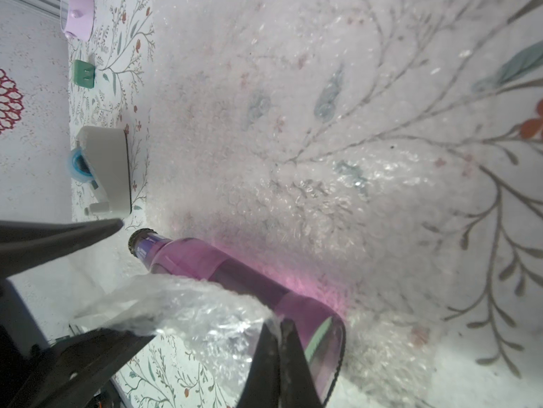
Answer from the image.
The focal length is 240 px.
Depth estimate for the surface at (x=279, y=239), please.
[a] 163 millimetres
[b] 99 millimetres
a
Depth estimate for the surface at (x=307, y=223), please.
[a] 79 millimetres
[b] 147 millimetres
b
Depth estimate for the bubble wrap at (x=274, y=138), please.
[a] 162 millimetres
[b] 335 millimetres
a
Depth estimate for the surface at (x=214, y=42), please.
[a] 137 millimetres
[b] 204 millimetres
b
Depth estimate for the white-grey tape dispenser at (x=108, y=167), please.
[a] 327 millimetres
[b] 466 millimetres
a
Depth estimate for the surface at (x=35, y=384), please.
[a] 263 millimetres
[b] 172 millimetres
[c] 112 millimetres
c
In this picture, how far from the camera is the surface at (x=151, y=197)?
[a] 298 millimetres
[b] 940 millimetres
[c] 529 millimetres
a
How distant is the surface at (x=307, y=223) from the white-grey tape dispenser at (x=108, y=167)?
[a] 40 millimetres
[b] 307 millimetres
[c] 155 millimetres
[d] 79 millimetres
b
